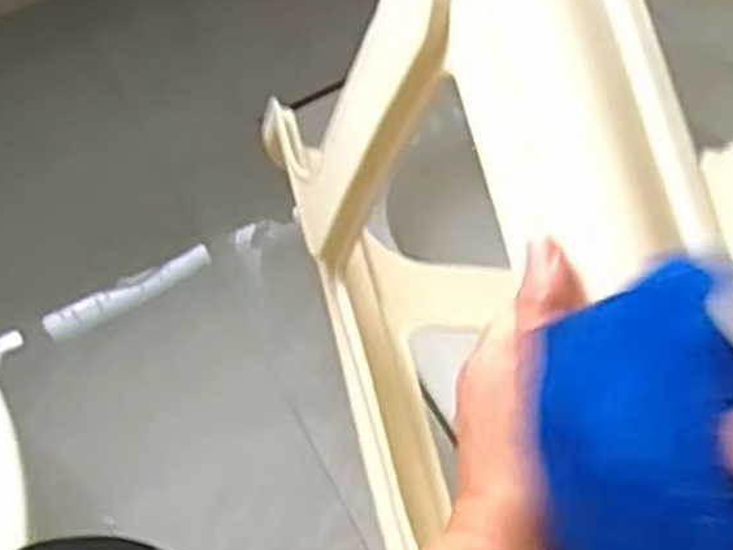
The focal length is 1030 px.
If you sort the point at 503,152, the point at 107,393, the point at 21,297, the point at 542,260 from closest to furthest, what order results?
the point at 542,260, the point at 503,152, the point at 107,393, the point at 21,297

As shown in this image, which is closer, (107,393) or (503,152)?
(503,152)

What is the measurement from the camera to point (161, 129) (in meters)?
1.237

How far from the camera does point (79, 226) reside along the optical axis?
1.215m

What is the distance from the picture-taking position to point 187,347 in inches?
37.78

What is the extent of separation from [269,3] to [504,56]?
0.806 m

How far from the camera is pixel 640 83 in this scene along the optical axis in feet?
1.417

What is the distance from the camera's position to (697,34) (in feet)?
3.980

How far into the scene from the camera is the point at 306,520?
92.4cm

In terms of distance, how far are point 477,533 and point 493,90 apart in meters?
0.198

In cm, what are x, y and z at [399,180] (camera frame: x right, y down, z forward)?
(3.3, -10.0, 107.5)

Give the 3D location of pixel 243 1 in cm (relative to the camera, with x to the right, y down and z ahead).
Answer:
(-14.9, -33.0, 121.8)

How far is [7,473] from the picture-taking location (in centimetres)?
71.1

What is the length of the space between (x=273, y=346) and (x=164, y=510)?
6.81 inches

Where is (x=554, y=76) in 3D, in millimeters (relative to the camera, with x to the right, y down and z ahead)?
(81, -86, 446)

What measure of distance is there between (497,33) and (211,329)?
0.560m

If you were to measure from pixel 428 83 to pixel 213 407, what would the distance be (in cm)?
52.1

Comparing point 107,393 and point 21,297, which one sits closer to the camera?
point 107,393

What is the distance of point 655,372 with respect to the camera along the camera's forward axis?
299 millimetres

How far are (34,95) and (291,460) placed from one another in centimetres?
56.2

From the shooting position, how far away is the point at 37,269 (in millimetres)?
1190

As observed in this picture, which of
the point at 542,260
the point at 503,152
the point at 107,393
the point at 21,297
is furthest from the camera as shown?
the point at 21,297
